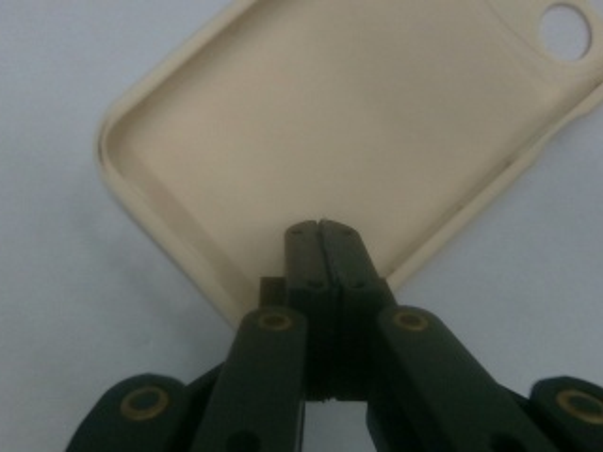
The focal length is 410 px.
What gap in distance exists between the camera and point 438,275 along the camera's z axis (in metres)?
0.119

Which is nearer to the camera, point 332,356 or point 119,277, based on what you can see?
point 332,356

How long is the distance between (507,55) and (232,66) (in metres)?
0.080

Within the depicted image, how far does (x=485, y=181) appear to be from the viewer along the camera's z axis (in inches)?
4.77

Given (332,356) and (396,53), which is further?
(396,53)

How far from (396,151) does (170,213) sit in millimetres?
65

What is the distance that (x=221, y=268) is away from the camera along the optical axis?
110mm

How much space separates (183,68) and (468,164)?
85 mm

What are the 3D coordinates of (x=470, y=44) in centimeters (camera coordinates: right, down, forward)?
(4.9, -5.3, 12.1)

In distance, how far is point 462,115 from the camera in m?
0.121

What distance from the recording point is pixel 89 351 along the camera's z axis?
106 mm

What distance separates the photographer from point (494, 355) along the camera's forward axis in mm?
121

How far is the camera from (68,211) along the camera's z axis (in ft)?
0.348

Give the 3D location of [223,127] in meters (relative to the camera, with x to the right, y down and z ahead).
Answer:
(-0.022, -0.027, 0.111)

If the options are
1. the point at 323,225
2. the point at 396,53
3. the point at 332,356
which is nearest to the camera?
the point at 332,356

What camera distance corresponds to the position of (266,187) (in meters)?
0.112

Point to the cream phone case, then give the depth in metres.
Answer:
(353, 123), 0.116 metres

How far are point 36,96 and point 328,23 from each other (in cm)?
8.2
